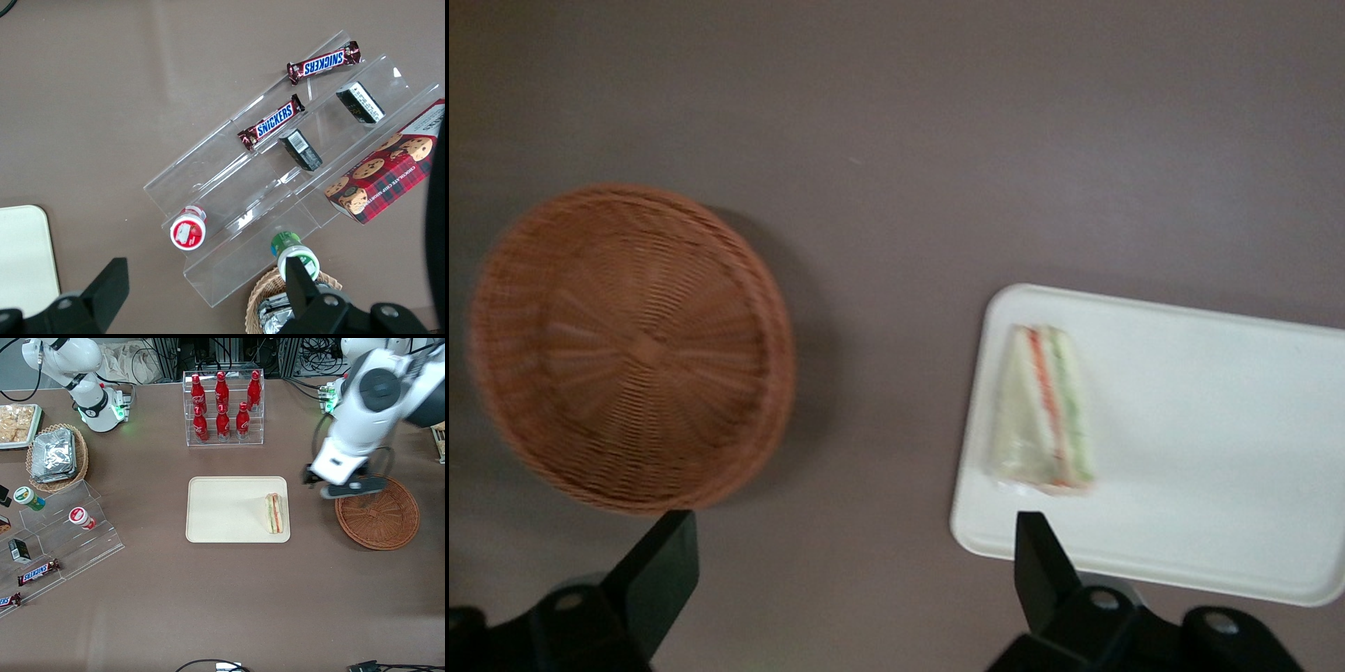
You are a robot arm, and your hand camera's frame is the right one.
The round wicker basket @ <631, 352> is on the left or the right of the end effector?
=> Left for the round wicker basket @ <631, 352>.
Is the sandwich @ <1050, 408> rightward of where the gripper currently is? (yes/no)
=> Yes.
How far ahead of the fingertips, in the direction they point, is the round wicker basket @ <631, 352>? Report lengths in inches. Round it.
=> 14in ahead.
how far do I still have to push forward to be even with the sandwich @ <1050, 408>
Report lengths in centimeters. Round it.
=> About 33cm along the axis.
